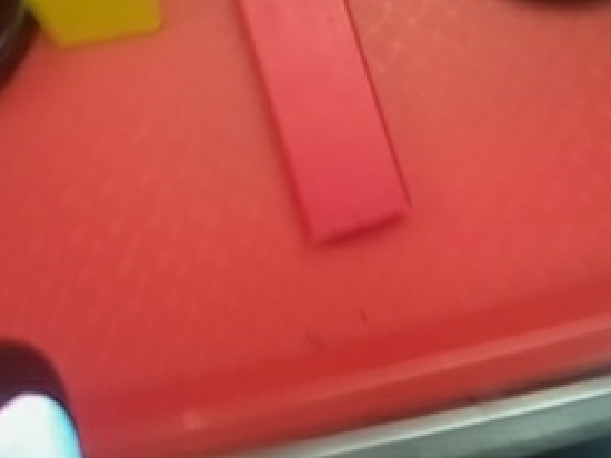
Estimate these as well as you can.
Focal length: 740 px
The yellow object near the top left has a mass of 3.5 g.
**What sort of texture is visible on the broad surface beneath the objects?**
A faint, repeating, grid-like texture

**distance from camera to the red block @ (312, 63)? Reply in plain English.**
Looks like 0.197 metres.

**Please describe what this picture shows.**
The picture is a blurry close view of a red surface with a raised rim, on which lie a flat red block and, partly in view, a yellow object, with dark shapes at the edges of the frame.

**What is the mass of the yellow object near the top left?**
3.5 g

